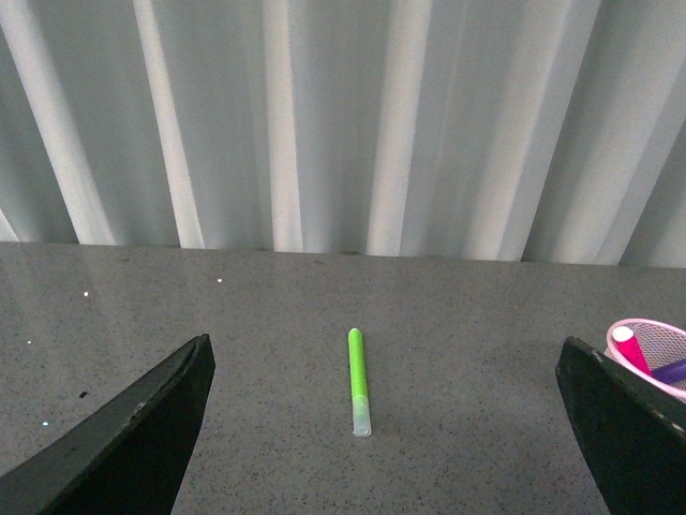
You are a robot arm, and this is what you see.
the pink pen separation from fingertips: 380 mm
